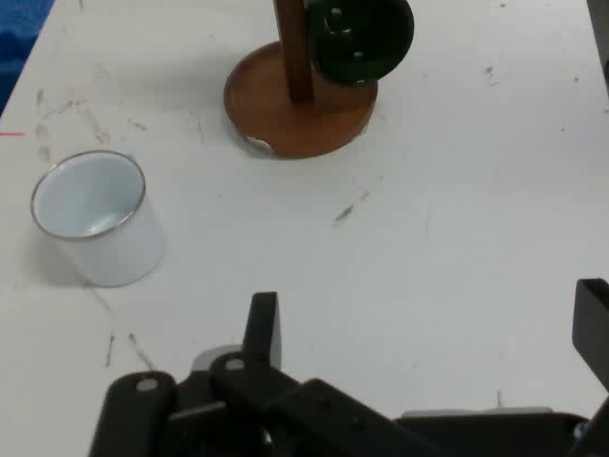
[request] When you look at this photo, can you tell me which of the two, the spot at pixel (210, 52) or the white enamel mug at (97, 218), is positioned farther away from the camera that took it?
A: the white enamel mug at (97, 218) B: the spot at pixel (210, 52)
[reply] B
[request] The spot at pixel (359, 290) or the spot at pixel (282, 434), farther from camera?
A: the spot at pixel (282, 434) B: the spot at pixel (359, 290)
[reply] B
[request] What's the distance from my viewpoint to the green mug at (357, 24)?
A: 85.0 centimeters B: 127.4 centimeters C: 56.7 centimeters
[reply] C
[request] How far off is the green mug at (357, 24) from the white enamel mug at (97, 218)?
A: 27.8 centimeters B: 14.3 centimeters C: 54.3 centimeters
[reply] A
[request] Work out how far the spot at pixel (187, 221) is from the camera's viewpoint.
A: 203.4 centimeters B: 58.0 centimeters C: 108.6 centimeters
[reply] B
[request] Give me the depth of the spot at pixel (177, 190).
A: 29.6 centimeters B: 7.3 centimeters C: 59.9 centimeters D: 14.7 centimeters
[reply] C
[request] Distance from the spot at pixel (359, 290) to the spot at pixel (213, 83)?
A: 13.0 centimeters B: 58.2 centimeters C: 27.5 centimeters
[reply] C
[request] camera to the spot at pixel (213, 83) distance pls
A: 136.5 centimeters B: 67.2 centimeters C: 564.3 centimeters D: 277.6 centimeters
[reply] B
